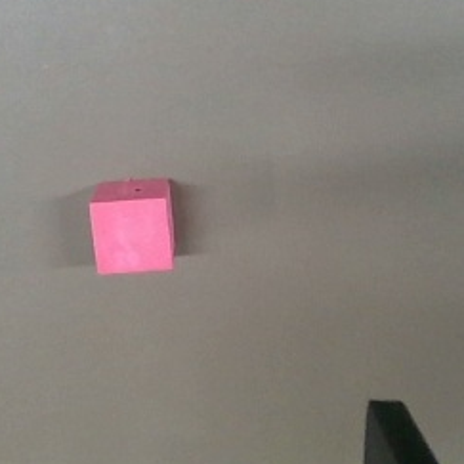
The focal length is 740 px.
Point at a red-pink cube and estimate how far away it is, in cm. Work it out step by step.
Location: (132, 210)
Edges: (129, 180), (135, 271)
Size in the image = √((135 − 129)² + (271 − 180)²) = 91 px
True size ≈ 7.5 cm
Depth = focal length × true size ÷ size in the image = 740 × 7.5 ÷ 91 = 61.0 cm
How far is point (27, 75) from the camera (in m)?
0.61
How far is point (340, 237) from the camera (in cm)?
63.9
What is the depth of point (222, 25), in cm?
60.0
